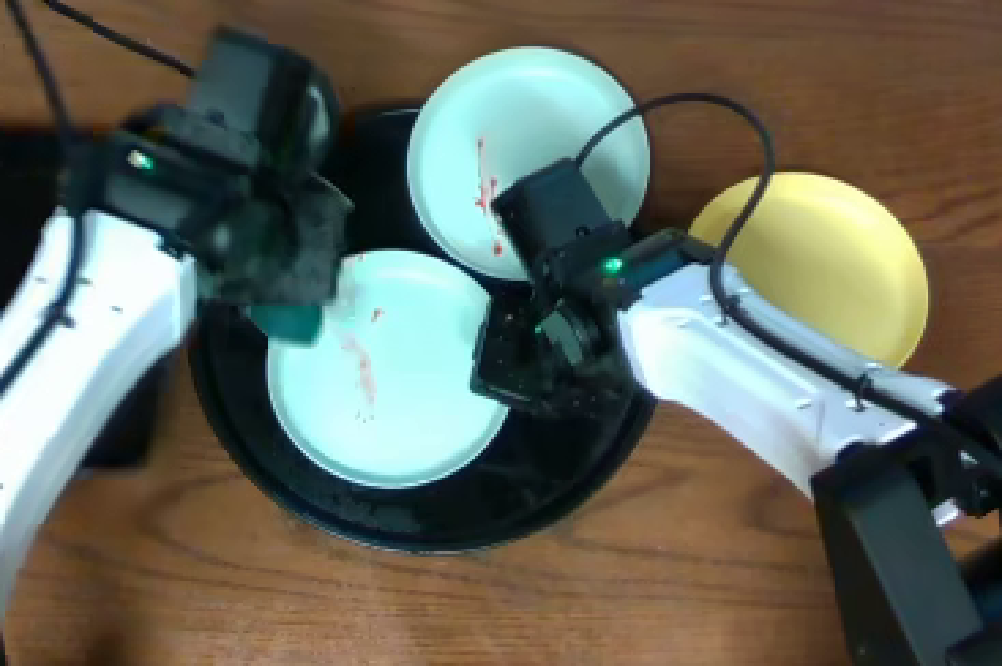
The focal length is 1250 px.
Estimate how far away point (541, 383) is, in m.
0.811
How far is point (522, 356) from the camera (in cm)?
82.0
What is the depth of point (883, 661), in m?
0.490
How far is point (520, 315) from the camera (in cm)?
83.5
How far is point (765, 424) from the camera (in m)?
0.549
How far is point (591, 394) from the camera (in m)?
0.832
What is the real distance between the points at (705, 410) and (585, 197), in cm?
16.9
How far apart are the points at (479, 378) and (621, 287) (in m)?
0.189
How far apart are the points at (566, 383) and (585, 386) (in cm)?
1.2
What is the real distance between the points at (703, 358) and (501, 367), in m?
0.247
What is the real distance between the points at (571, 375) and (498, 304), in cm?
7.9
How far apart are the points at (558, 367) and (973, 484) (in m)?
0.301
